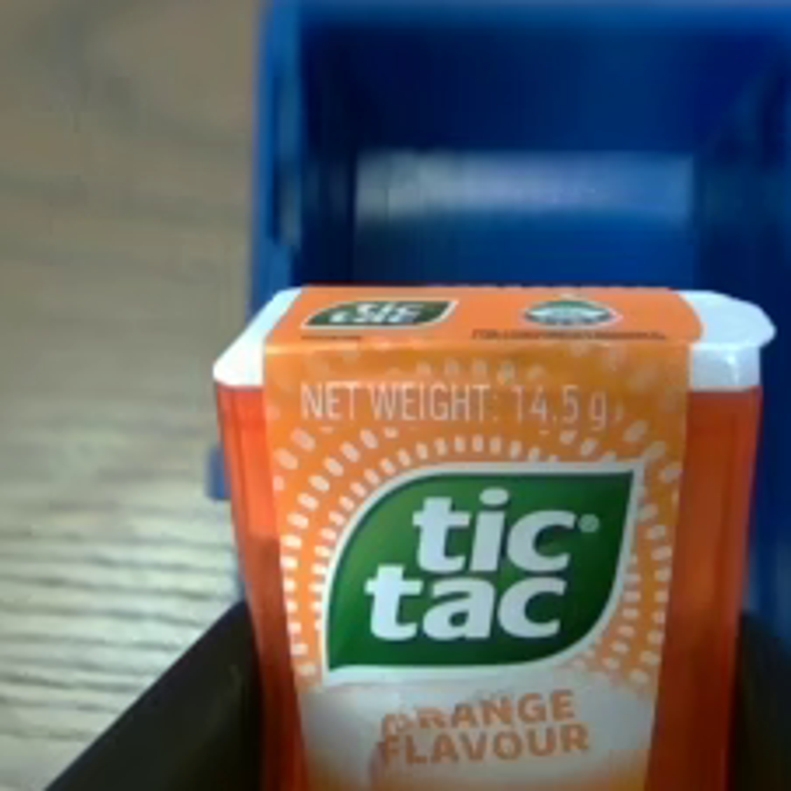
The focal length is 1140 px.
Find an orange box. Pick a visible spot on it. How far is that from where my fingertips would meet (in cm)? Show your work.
Where the fingertips would meet: pixel (475, 682), depth ~ 9.6 cm
Orange box: pixel (484, 435), depth ~ 7.2 cm
Ahead = object depth - fingertip depth = 7.2 - 9.6 = -2.4 cm
Right of the fingertips ~ 0.1 cm
Down from the fingertips ~ -2.5 cm
Straight-line distance = sqrt(ahead**2 + right**2 + down**2) = sqrt((-2.4)**2 + 0.1**2 + (-2.5)**2) = 3.5 cm
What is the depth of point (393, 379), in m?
0.072
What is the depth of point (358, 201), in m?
0.267
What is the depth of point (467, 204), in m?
0.269
